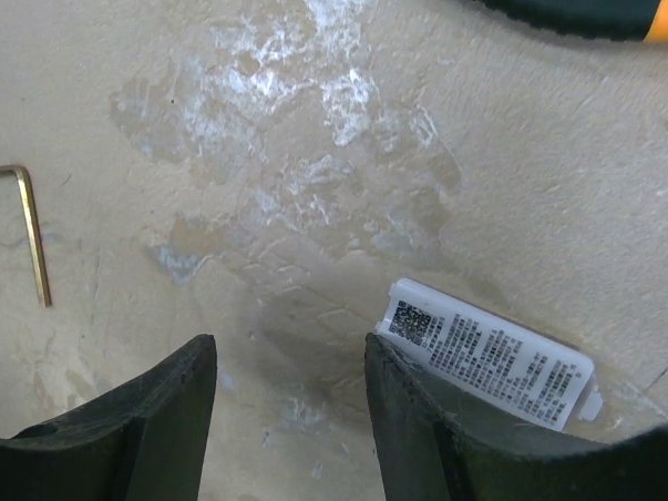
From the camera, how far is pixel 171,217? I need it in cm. 17.0 centimeters
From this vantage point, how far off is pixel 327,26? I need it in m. 0.144 meters
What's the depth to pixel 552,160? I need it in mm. 130 millimeters
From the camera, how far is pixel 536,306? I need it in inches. 5.4 inches
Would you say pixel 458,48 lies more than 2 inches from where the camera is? Yep
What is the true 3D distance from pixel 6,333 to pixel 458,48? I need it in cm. 21.9 centimeters
